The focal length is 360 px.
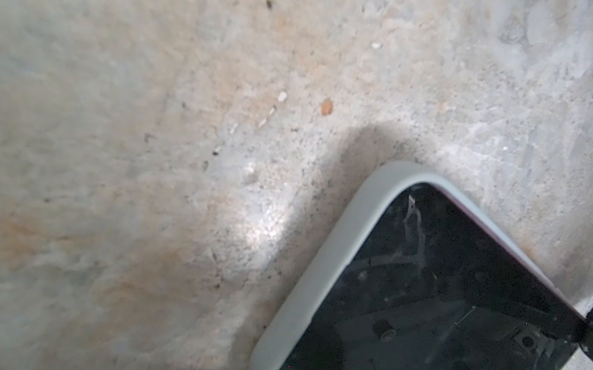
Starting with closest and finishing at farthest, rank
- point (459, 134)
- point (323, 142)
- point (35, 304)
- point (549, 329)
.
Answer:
point (35, 304) < point (323, 142) < point (459, 134) < point (549, 329)

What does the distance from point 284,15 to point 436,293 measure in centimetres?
8.5

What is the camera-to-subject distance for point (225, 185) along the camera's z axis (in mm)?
80

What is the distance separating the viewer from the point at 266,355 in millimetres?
89

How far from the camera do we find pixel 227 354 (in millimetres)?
92

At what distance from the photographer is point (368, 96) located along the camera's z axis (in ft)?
0.303

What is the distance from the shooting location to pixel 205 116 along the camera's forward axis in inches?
2.93

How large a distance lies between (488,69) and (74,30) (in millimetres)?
108

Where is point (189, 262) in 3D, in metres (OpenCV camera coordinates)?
(-0.025, 0.017, 0.081)

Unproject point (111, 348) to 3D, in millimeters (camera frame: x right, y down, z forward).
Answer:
(-41, 34, 77)

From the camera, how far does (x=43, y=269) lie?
0.068 metres

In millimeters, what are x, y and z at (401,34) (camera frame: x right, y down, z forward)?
(26, -35, 92)

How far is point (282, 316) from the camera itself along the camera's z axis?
9.1 cm

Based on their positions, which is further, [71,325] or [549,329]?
[549,329]

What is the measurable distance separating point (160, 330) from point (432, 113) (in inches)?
3.54

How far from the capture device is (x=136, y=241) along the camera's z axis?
74 millimetres

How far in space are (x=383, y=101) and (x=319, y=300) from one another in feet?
0.167

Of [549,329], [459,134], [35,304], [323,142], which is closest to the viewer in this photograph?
[35,304]

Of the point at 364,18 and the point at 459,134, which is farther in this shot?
the point at 459,134

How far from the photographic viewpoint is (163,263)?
78mm

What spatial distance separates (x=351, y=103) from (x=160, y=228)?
0.174 ft
